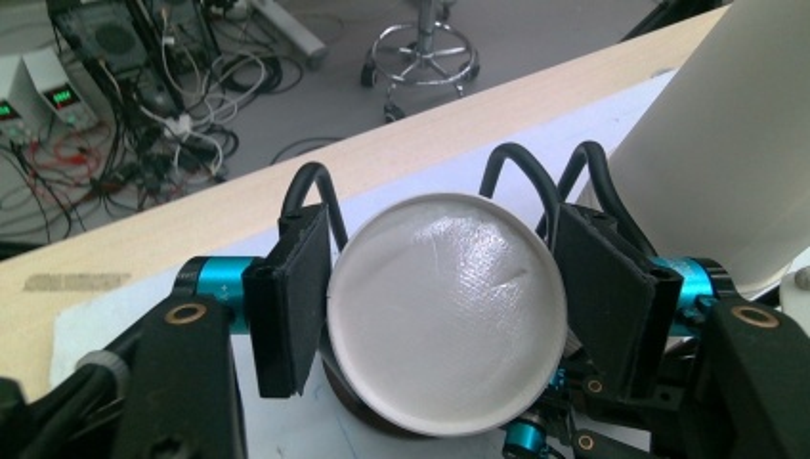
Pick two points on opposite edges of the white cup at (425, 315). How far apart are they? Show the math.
Physical size ~ 5.3 cm
Edges: (327, 315), (566, 315)
Apparent size = 566 - 327 = 239 px
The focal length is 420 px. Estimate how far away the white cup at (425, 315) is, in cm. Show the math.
Distance = focal length * physical size / apparent size = 420 * 5.3 / 239 = 9.3 cm
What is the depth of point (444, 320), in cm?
9.3
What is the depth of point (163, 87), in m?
1.19
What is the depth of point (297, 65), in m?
1.43
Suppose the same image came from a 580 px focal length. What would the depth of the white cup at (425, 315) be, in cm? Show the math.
Distance = focal length * physical size / apparent size = 580 * 5.3 / 239 = 12.9 cm
